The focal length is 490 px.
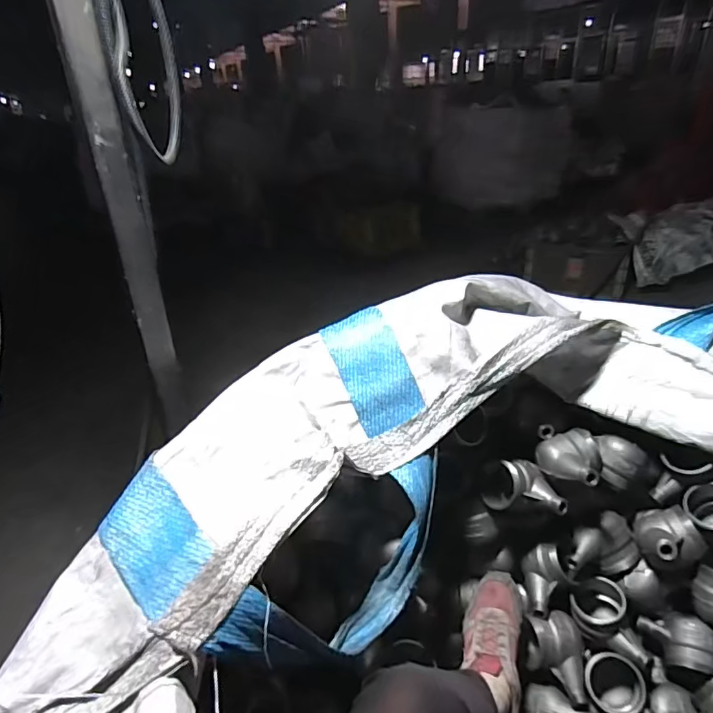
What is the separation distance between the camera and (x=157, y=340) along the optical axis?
0.783 m

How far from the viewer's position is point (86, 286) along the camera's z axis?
63.52 inches

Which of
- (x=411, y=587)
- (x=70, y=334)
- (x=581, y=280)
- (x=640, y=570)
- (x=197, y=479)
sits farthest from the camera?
(x=581, y=280)

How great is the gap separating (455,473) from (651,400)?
1.054 ft

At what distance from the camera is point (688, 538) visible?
0.723 metres

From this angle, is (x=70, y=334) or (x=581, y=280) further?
(x=581, y=280)

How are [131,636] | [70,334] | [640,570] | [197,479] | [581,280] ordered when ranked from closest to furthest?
[131,636] → [197,479] → [640,570] → [70,334] → [581,280]

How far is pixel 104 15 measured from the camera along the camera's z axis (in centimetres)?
58.4

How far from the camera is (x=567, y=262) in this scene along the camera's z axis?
2596 millimetres

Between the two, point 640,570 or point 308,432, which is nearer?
point 308,432

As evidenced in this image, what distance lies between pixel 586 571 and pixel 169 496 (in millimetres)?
674

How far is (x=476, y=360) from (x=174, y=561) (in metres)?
0.463

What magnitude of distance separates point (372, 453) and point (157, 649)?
33.3cm

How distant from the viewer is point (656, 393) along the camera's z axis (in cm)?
76.0

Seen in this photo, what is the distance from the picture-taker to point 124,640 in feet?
1.674

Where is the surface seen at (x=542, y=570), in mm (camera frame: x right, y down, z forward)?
(305, 351, 798)

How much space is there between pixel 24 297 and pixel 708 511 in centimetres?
177.6

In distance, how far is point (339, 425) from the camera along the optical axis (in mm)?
690

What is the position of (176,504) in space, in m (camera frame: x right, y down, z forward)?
(-0.216, 0.178, 0.586)

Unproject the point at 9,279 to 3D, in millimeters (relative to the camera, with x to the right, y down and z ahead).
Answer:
(-1021, -226, 1435)

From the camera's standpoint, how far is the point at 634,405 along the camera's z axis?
759mm

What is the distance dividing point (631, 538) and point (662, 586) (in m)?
0.076
